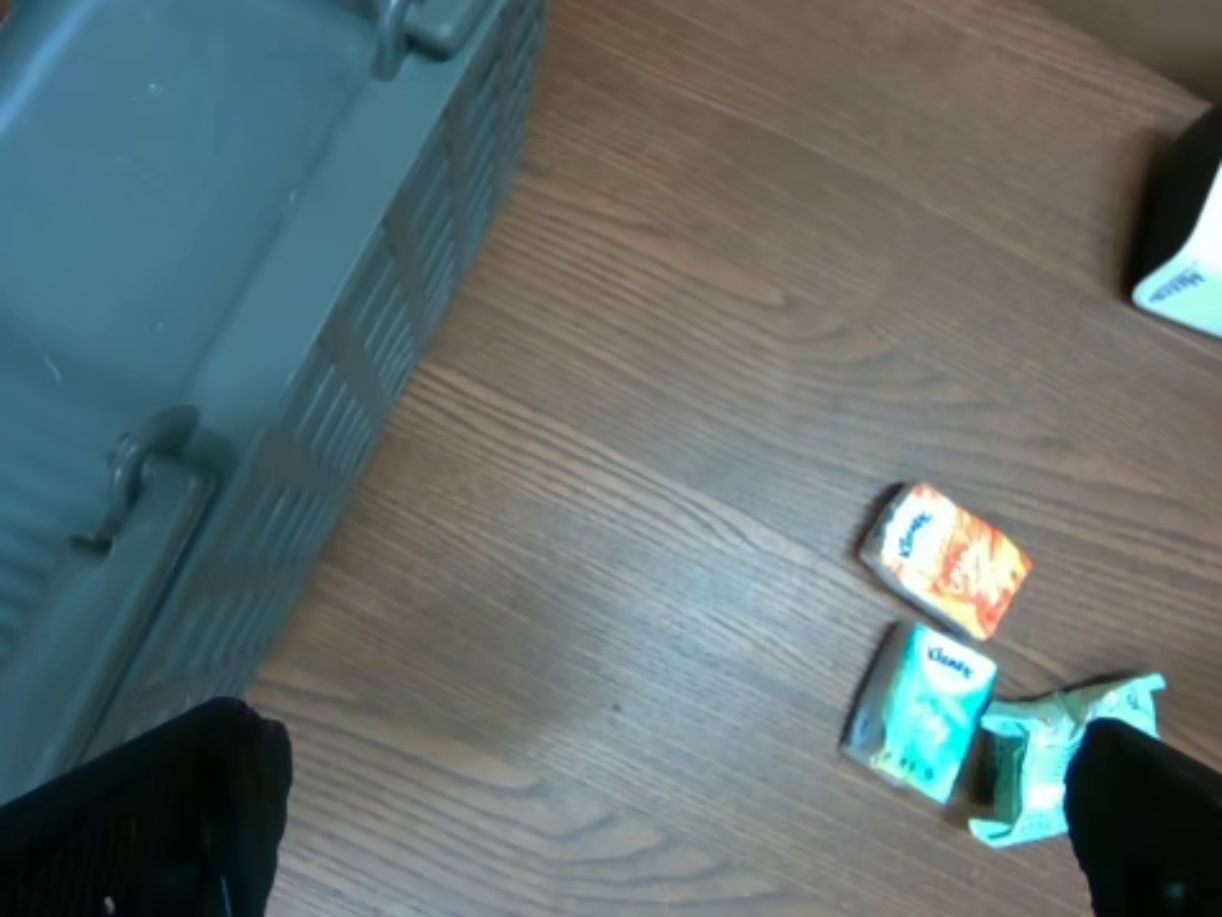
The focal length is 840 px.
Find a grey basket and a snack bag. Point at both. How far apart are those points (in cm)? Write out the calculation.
Grey basket: pixel (175, 183), depth ≈ 39.3 cm
Snack bag: pixel (951, 562), depth ≈ 42.2 cm
Difference across the image ≈ 42.1 cm
Depth difference = 42.2 - 39.3 = 2.9 cm
Distance = √(difference across the image² + depth difference²) = √(42.1² + 2.9²) = 42.2 cm
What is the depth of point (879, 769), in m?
0.404
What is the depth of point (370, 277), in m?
0.240
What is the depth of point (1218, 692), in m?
0.466
